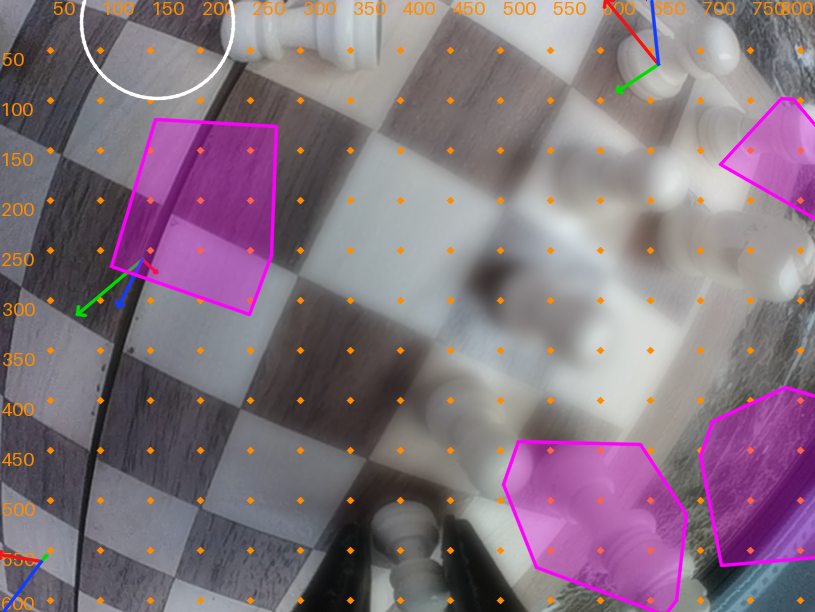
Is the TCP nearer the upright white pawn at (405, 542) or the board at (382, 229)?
the upright white pawn
